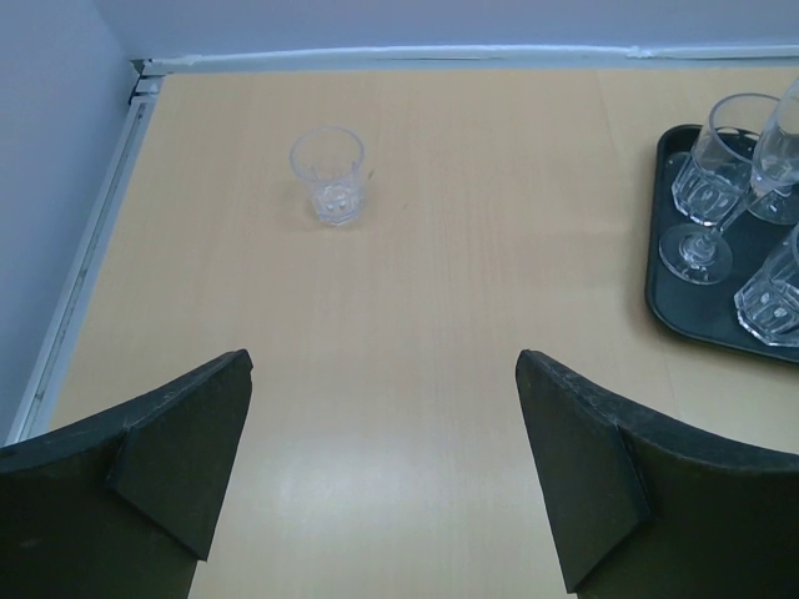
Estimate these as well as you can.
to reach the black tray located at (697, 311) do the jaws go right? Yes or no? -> yes
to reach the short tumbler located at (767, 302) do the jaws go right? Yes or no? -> yes
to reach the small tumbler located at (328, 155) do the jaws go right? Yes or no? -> no
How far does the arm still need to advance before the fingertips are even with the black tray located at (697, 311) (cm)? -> 17.6 cm
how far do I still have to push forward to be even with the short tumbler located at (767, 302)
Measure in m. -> 0.163 m
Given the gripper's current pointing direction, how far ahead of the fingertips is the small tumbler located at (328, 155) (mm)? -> 328 mm
